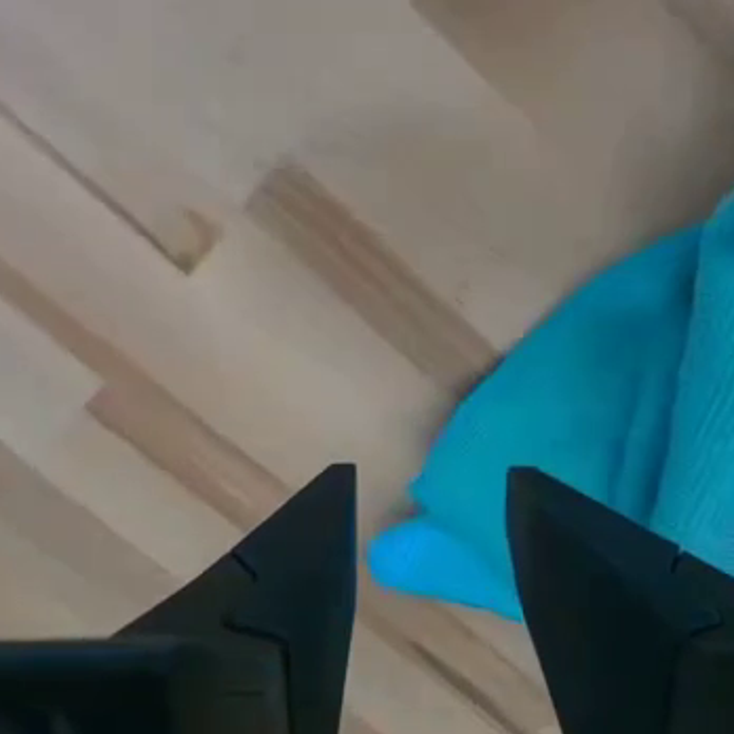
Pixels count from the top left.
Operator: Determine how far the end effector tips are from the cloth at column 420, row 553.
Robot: Approximately 0.091 meters.
